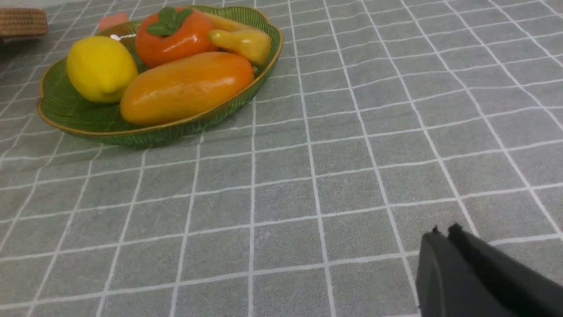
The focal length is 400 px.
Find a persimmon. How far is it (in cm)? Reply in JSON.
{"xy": [173, 32], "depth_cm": 38.9}
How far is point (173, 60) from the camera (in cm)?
38.8
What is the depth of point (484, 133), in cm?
31.4
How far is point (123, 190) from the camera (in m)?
0.328
